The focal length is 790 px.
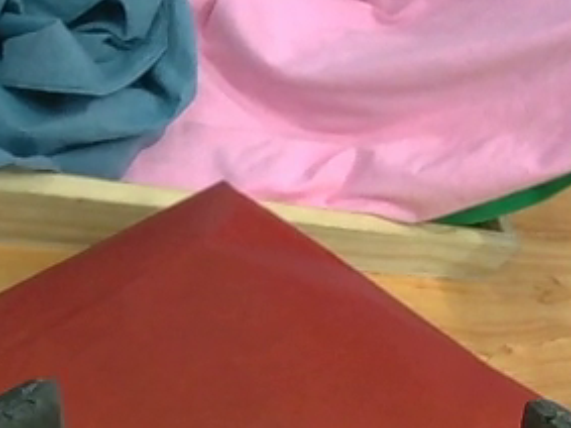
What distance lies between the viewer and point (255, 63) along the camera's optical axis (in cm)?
62.8

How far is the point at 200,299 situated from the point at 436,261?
1.197ft

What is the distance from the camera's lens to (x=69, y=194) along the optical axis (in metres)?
0.455

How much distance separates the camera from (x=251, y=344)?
12.20 inches

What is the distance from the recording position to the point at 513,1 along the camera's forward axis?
58.4 centimetres

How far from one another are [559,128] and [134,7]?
297mm

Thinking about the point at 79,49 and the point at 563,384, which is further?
the point at 563,384

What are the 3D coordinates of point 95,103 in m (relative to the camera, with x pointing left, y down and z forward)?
(0.113, -0.064, 0.479)

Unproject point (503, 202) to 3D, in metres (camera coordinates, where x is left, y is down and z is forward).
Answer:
(-0.170, -0.008, 0.618)

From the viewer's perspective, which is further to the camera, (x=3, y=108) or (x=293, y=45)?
(x=293, y=45)

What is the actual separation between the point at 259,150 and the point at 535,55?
20.7cm

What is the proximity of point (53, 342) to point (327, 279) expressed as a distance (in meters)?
0.132

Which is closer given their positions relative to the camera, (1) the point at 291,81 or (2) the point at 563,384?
(1) the point at 291,81

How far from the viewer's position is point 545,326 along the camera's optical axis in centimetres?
73.1

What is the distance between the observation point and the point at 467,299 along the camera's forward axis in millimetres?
687

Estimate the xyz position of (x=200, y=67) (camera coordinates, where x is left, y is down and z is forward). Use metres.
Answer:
(0.068, -0.116, 0.654)

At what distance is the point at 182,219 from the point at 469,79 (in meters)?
0.278

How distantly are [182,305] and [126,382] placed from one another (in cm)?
5.1

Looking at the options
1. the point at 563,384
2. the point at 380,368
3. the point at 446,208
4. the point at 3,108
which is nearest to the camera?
the point at 380,368

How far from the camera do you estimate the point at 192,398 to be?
27.8 centimetres

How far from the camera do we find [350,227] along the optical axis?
0.576 m

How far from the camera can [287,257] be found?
37.6 centimetres

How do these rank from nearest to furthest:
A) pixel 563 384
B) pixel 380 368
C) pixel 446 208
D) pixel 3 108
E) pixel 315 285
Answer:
pixel 380 368, pixel 315 285, pixel 3 108, pixel 446 208, pixel 563 384
